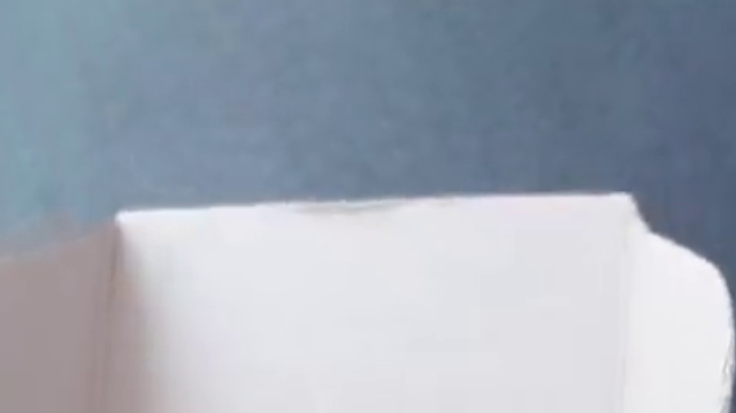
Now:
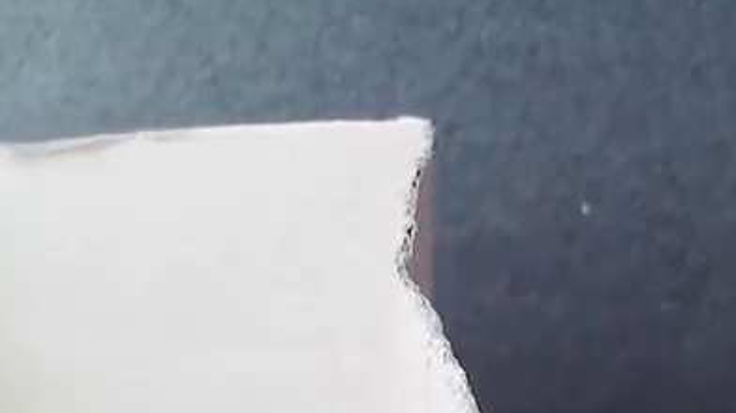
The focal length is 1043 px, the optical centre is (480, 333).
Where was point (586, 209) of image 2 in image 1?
hidden
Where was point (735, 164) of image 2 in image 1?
out of view
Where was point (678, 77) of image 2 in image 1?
out of view
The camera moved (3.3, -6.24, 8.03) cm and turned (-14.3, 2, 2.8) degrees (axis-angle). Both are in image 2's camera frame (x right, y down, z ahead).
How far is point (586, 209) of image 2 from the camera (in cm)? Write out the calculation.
Same point in image 1: hidden, so can't triangulate
Depth ≈ 27.5 cm
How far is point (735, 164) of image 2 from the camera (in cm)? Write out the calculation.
Same point in image 1: out of view, so can't triangulate
Depth ≈ 26.4 cm
